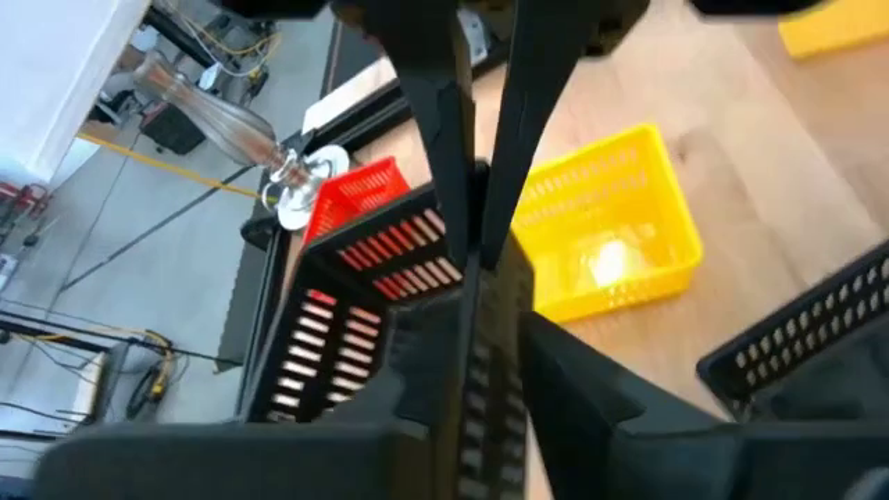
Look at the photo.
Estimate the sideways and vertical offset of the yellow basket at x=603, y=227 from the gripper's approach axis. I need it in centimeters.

right by 10.8 centimeters; down by 4.2 centimeters

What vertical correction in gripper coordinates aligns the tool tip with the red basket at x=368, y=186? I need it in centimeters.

down by 4.4 centimeters

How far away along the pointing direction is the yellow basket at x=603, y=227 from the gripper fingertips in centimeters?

about 23.5 centimeters

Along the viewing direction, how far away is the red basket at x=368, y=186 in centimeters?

about 49.6 centimeters

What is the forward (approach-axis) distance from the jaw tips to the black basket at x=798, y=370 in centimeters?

about 10.8 centimeters

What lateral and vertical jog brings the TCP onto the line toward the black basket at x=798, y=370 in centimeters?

right by 17.7 centimeters; down by 8.5 centimeters

